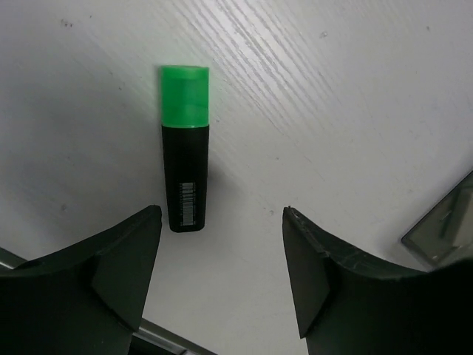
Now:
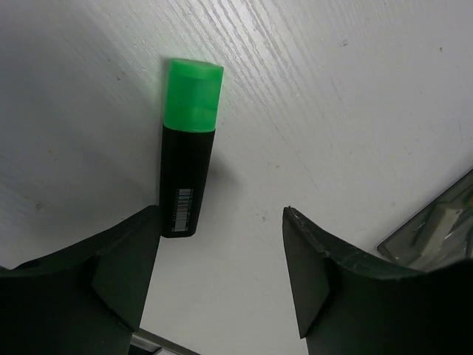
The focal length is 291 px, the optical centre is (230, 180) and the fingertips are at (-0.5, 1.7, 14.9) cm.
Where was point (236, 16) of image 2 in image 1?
[216, 23]
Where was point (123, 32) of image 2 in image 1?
[120, 49]
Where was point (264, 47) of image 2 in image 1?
[247, 47]
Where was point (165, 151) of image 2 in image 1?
[165, 149]
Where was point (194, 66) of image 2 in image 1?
[182, 69]
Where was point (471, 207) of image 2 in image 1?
out of view
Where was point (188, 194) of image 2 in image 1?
[190, 187]
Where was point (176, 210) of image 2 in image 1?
[182, 204]
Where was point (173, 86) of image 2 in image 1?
[166, 89]
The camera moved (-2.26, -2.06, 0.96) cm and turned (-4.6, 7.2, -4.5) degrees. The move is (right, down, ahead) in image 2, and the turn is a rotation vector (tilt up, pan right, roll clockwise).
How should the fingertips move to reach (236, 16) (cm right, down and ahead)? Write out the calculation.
Match in image 1: (216, 23)
Lens distortion: small
Corrected for the turn = (216, 23) rotated by (4.6, -7.2, 4.5) degrees = (192, -13)
Parallax in x = 192 - 236 = -44 px
Pixels from centre = 192 - 230 = -38 px
Depth = (focal length * move right - pixels from centre * move ahead) / parallax = (291 * (-2.26) - (-38) * 0.96) / (-44) = (-657.66 - (-36.48)) / (-44) = -621.18 / (-44) = 14.1 cm
Right of the camera = (x - centre x) * depth / focal length = (236 - 230) * 14.1 / 291 = 0.3 cm
Down from the camera = (y - centre y) * depth / focal length = (16 - 180) * 14.1 / 291 = -7.9 cm
Offset = (right, down, depth) - fingertips = (0.3, -7.9, 14.1) - (-0.5, 1.7, 14.9) = (0.8, -9.6, -0.8) cm
Between the fingers? no
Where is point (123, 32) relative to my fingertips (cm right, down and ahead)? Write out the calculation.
Match in image 1: (120, 49)
Lens distortion: small
Corrected for the turn = (120, 49) rotated by (4.6, -7.2, 4.5) degrees = (83, 0)
Parallax in x = 83 - 123 = -40 px
Pixels from centre = 83 - 230 = -147 px
Depth = (focal length * move right - pixels from centre * move ahead) / parallax = (291 * (-2.26) - (-147) * 0.96) / (-40) = (-657.66 - (-141.12)) / (-40) = -516.54 / (-40) = 12.9 cm
Right of the camera = (x - centre x) * depth / focal length = (123 - 230) * 12.9 / 291 = -4.7 cm
Down from the camera = (y - centre y) * depth / focal length = (32 - 180) * 12.9 / 291 = -6.6 cm
Offset = (right, down, depth) - fingertips = (-4.7, -6.6, 12.9) - (-0.5, 1.7, 14.9) = (-4.2, -8.3, -2.0) cm
Between the fingers? no
